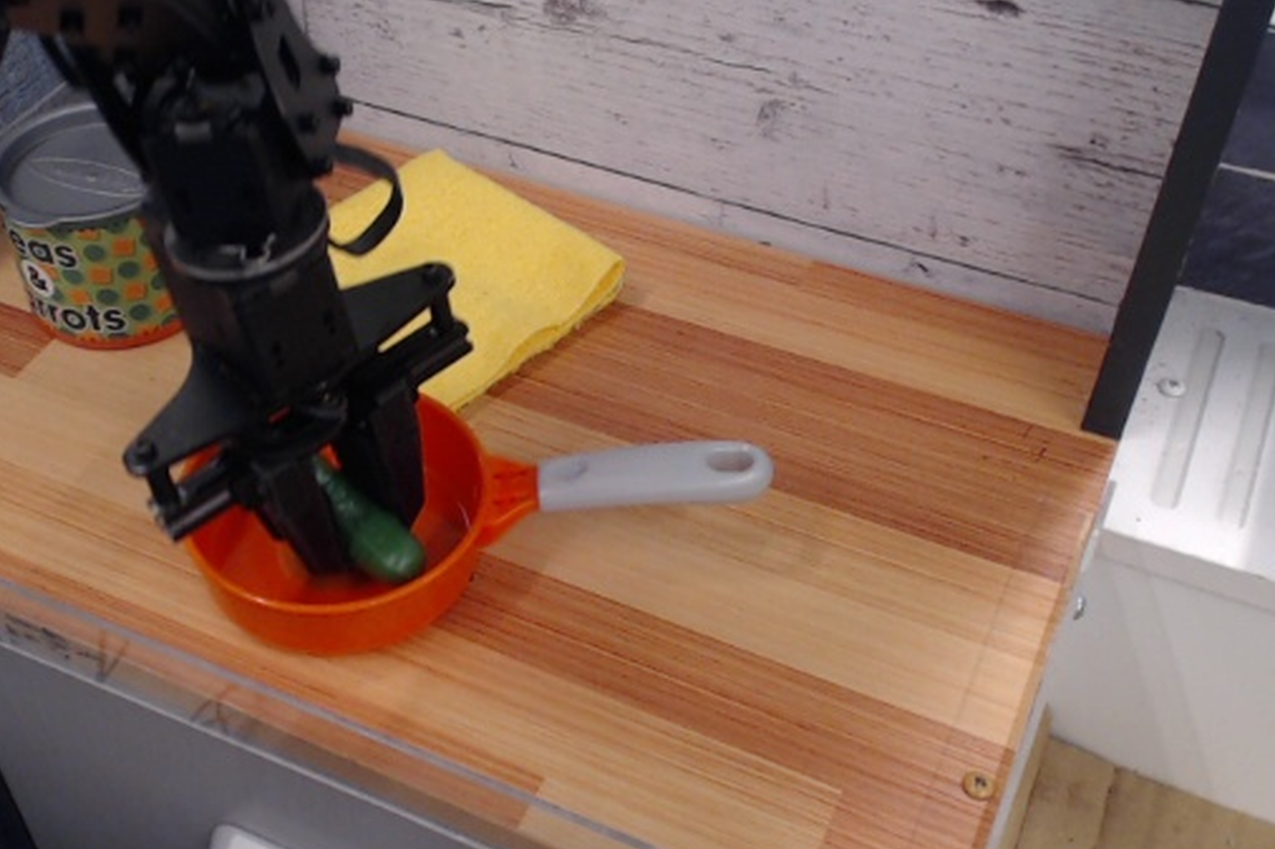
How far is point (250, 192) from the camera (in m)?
0.352
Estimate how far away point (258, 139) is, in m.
0.342
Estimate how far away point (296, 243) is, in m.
0.362
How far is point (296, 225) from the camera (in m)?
0.364
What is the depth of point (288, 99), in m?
0.338
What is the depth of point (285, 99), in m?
0.336
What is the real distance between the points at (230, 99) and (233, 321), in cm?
5.5
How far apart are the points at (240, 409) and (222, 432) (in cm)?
0.9
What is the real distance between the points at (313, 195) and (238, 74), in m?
0.035
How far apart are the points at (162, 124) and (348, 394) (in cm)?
9.9
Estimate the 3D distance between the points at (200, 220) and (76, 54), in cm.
4.8
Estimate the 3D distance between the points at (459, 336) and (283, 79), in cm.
11.4
